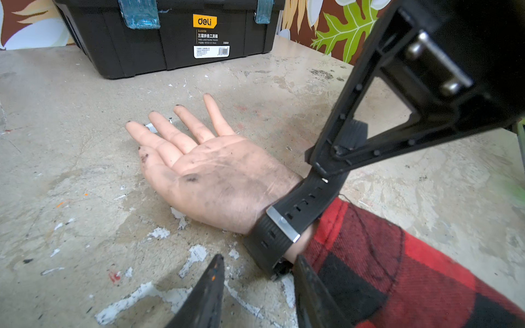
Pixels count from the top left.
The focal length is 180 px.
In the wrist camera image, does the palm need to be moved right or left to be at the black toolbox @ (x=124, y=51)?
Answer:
Left
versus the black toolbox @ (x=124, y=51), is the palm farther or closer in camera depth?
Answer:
Closer
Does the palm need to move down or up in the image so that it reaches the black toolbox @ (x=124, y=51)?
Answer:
Up
